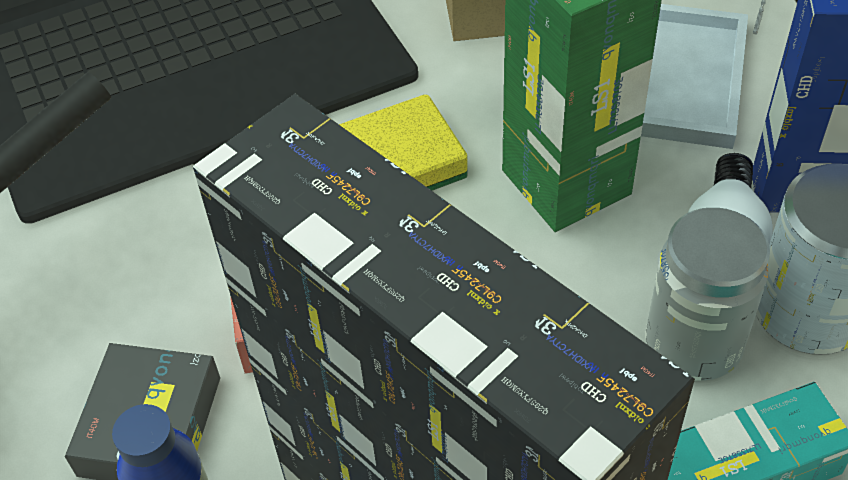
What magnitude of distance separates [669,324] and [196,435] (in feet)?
0.984

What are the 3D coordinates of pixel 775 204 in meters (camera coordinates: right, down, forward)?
(0.247, -0.025, 0.829)

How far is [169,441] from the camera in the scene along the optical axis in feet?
2.003

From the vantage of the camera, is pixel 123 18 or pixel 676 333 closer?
pixel 676 333

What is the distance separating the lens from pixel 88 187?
2.826 feet

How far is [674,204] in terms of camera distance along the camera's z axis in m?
0.845

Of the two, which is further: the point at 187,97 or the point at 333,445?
the point at 187,97

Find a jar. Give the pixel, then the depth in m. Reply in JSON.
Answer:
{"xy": [708, 291], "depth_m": 0.678}

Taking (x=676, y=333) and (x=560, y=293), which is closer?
(x=560, y=293)

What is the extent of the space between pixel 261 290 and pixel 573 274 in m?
0.347

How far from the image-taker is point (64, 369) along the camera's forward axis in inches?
30.68

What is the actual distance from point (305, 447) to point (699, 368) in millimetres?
265

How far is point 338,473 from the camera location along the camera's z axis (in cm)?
60.1

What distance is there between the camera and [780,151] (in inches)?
30.94

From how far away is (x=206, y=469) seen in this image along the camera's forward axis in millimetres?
730

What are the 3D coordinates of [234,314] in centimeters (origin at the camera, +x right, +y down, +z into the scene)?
(-12.1, 4.8, 75.4)

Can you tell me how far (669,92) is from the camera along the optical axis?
35.81 inches

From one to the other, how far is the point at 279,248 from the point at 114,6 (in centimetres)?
59.3
